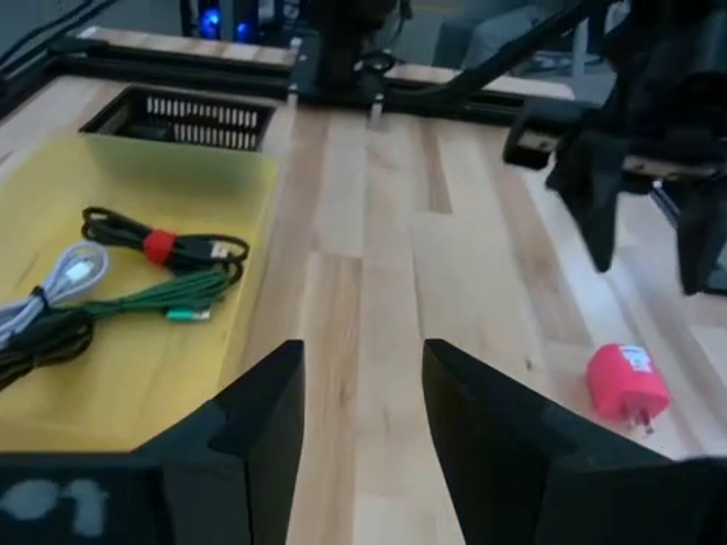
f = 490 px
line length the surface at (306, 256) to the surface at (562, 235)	25.2 centimeters.
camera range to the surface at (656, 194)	57.2 centimeters.
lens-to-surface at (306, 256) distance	40.8 centimeters.
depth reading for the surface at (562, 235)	48.7 centimeters.
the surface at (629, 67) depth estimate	33.1 centimeters.
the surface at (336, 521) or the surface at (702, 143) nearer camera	The surface at (336, 521).
